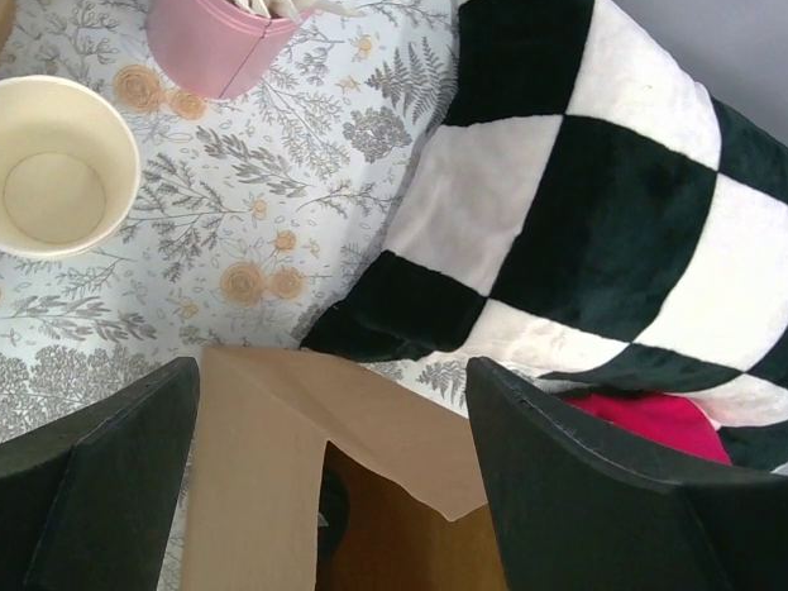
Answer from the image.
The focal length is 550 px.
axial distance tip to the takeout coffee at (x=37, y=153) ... 0.211 m
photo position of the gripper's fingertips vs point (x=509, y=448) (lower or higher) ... higher
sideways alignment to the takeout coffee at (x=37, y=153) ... left by 0.196 m
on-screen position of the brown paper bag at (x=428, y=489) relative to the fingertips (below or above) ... below
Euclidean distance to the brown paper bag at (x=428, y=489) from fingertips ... 0.089 m
